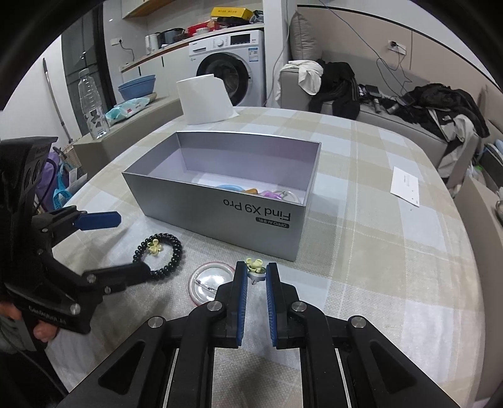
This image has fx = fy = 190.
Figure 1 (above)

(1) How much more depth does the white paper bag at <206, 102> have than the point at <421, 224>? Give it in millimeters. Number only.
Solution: 211
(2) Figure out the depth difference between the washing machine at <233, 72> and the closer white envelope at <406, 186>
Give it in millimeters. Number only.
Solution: 894
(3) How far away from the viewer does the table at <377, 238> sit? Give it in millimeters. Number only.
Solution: 168
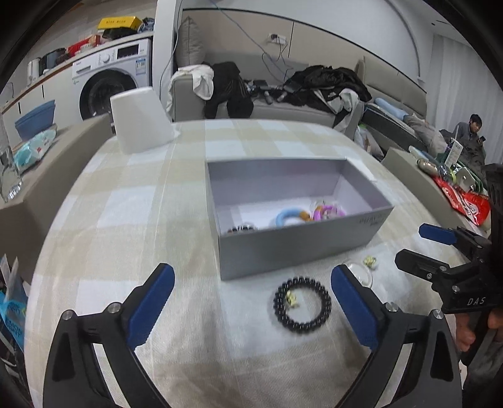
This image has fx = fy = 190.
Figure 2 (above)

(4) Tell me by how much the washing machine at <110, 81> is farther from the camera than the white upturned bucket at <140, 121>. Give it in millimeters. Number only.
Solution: 475
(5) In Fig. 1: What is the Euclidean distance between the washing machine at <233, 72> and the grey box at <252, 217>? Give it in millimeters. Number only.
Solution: 1460
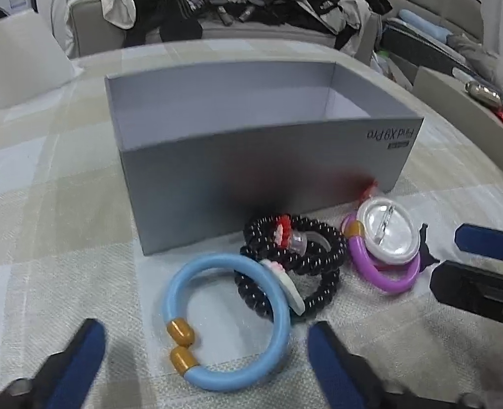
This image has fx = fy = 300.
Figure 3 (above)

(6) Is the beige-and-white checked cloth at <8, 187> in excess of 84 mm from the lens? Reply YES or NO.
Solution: YES
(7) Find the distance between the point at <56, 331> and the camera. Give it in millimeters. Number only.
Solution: 108
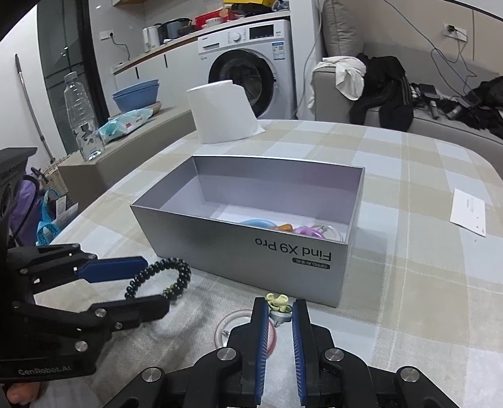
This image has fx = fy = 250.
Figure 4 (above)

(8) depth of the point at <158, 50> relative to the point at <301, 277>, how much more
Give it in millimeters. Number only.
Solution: 1421
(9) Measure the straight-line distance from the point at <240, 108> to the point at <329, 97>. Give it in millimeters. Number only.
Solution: 729
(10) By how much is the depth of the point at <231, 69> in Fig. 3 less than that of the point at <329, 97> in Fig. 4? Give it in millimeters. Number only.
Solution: 824
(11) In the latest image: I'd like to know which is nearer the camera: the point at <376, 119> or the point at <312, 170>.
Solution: point at <312, 170>
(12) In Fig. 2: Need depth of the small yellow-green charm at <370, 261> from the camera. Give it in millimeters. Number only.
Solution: 183
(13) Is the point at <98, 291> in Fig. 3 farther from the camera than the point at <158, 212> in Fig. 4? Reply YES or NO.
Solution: NO
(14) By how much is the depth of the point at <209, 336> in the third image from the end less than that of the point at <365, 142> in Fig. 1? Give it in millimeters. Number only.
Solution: 198
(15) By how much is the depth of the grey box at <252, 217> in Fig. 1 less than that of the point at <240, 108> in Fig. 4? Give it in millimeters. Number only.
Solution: 345
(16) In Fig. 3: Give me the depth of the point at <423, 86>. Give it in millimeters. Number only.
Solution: 430
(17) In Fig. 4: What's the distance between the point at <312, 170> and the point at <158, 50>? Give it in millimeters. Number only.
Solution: 1993
